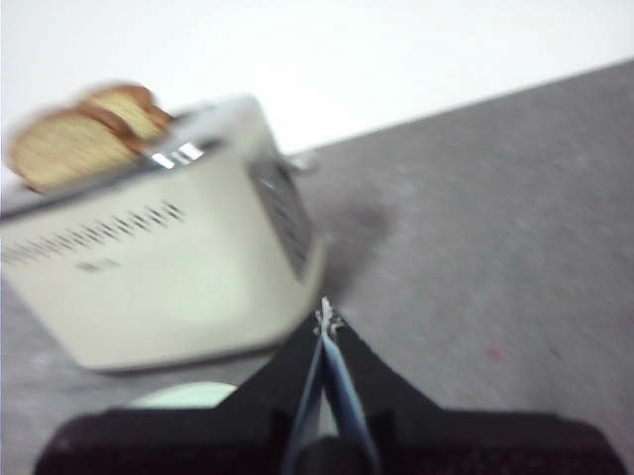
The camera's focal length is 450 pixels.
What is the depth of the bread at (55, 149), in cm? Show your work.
Real span ~ 9.3 cm
Opposite edges: (9, 164), (128, 126)
Span in the image = sqrt((128 - 9)**2 + (164 - 126)**2) = 125 px
Distance = focal length * real span / span in the image = 450 * 9.3 / 125 = 33.5 cm
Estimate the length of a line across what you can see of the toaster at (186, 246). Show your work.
Real span ~ 25.0 cm
Opposite edges: (36, 315), (298, 196)
Span in the image = sqrt((298 - 36)**2 + (315 - 196)**2) = 288 px
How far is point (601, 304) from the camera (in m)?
0.313
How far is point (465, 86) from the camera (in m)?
0.711
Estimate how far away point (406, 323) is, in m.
0.362
